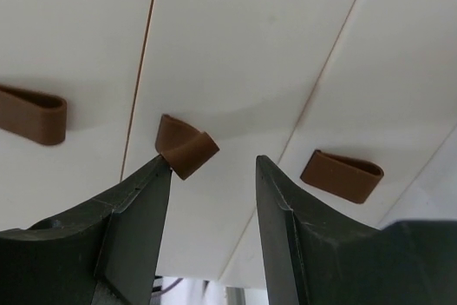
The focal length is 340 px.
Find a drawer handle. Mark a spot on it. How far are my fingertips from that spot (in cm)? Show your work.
Where the fingertips would meet: at (212, 161), depth ≈ 14.9 cm
Drawer handle: at (33, 115), depth ≈ 14.0 cm
Forward = object depth − fingertip depth = 14.0 − 14.9 = -0.9 cm
Right of the fingertips ≈ -7.4 cm
Down from the fingertips ≈ -2.0 cm
Total distance = √(forward² + right² + down²) = √((-0.9)² + (-7.4)² + (-2.0)²) = 7.7 cm
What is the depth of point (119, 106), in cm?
15.3
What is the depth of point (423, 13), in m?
0.137
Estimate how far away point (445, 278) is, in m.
0.030
